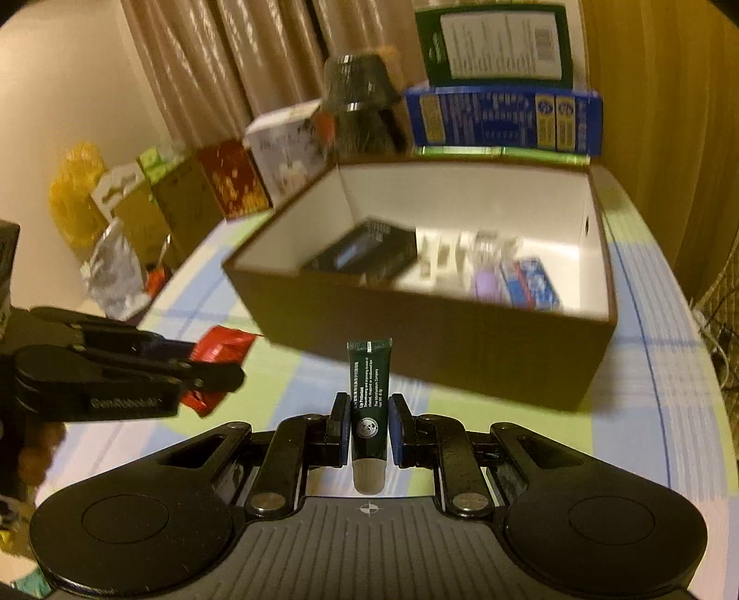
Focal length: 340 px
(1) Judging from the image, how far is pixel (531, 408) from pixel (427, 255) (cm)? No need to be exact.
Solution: The distance is about 21 cm.
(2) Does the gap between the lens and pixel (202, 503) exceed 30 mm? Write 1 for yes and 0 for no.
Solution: 1
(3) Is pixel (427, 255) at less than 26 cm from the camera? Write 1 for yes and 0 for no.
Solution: 0
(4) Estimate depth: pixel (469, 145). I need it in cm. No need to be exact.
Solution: Around 44 cm.
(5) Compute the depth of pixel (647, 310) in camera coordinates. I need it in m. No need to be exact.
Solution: 0.30 m.
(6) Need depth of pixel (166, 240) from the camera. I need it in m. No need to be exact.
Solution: The camera is 1.12 m from pixel (166, 240).
